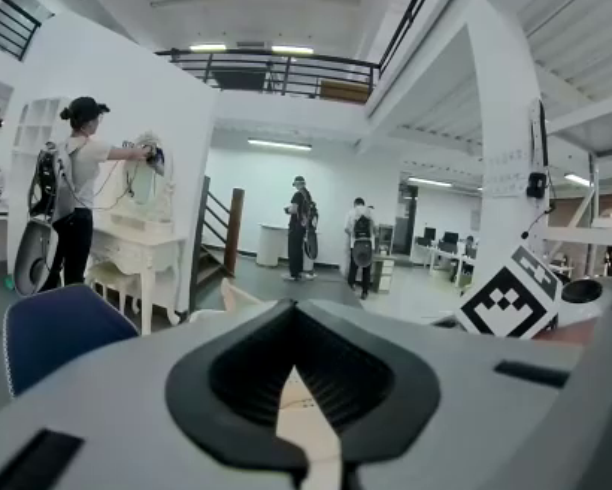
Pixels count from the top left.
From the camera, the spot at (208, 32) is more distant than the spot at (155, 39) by 0.62 metres.
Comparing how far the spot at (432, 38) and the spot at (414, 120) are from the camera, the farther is the spot at (414, 120).
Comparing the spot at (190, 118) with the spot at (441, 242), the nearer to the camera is the spot at (190, 118).
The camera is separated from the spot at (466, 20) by 0.78 metres.
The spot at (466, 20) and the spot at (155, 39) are 7.11 metres apart.
